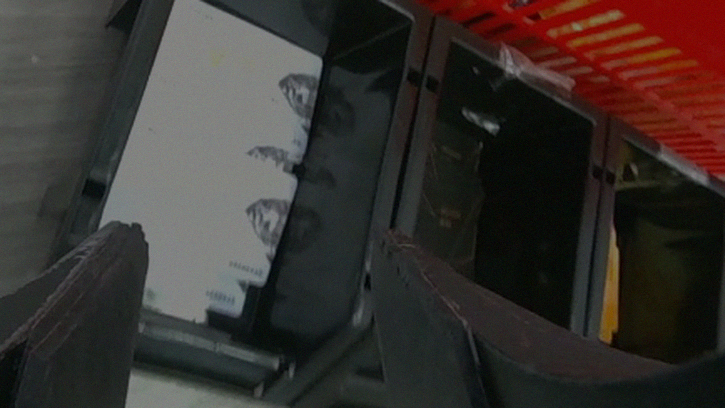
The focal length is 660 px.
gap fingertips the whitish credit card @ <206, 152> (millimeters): 154
